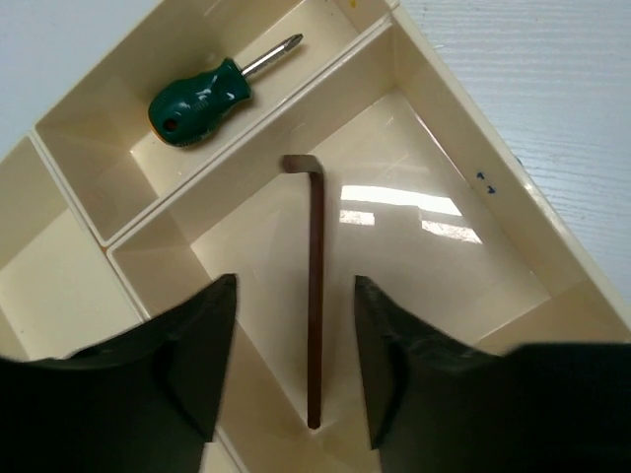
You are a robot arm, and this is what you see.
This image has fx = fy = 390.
Determine whether the screwdriver at (189, 108) lies to the left or right of the gripper fingers in image coordinates.
[A] right
[B] left
B
If the robot picked up the screwdriver at (189, 108), which horizontal direction would it need to carry it to reach the brown L-shaped hex key at (292, 163)?
[A] left
[B] right
B
Does a forward translation of 70 millimeters carry the gripper's fingertips past the point level with the brown L-shaped hex key at (292, 163)?
[A] No
[B] Yes
A
Would a 40 millimeters forward shift leave the gripper's fingertips short of the screwdriver at (189, 108)?
[A] No
[B] Yes
B
